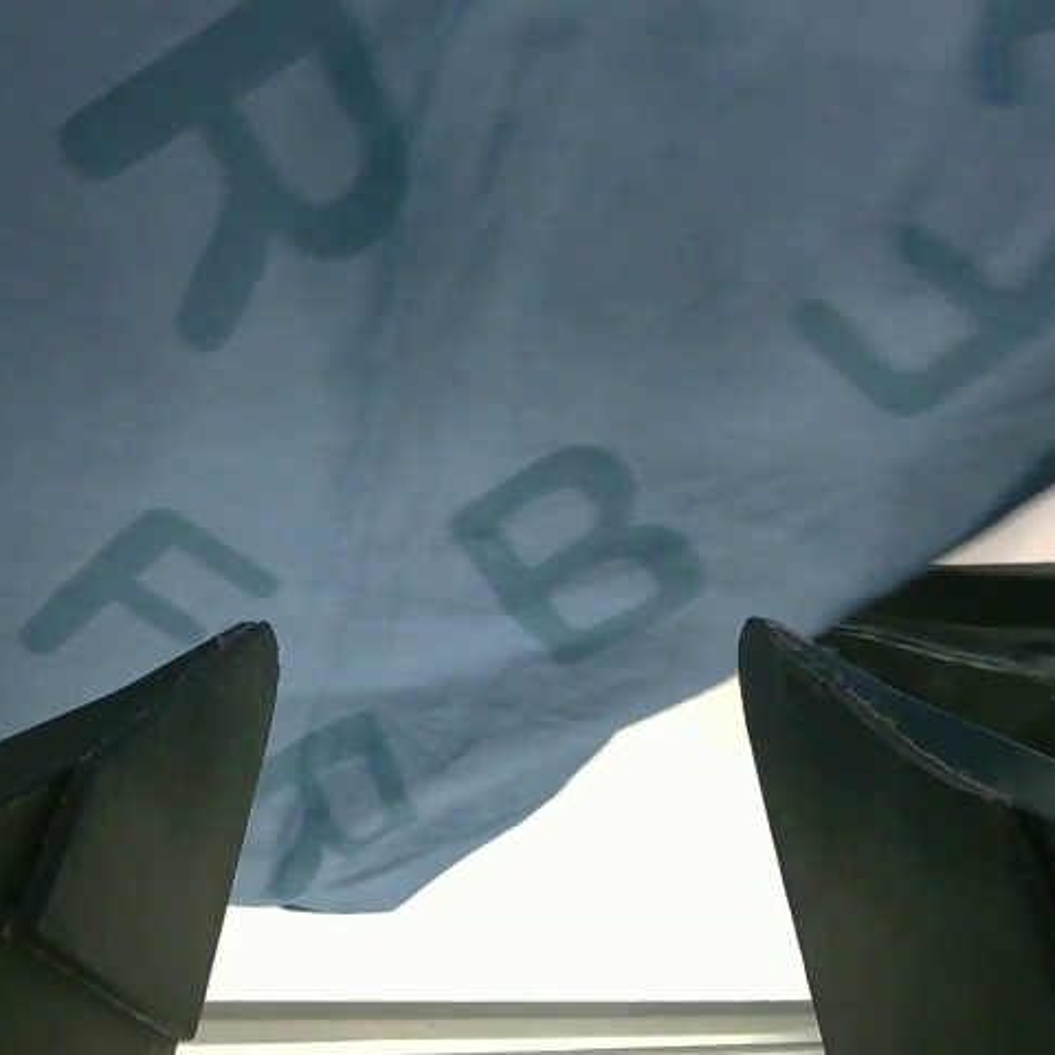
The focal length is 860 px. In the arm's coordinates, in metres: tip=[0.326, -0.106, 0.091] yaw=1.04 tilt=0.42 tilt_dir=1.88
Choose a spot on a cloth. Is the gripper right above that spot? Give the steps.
Cloth: at (495, 346)
Going straight down, the gripper lands at: (422, 454)
Error right in the picture ≈ 0.018 m
Error up in the picture ≈ 0.026 m
Picture right, in the arm's axes = (cos(yaw), sin(yaw)) = (cos(1.04), sin(1.04)) = (0.506, 0.862)
Picture up, in the arm's axes = (-sin(yaw), cos(yaw)) = (-0.862, 0.506)
Move = error right × picture right + error up × picture up = 0.018 × (0.506, 0.862) + 0.026 × (-0.862, 0.506) = (-0.013, 0.029) m
Goal = tip + move = (0.326, -0.106) + (-0.013, 0.029) = (0.313, -0.077) m
Length of the move = √((-0.013)² + 0.029²) = 0.032 m
Lined up (within 0.02 m)? 0.032 ≥ 0.02, so no
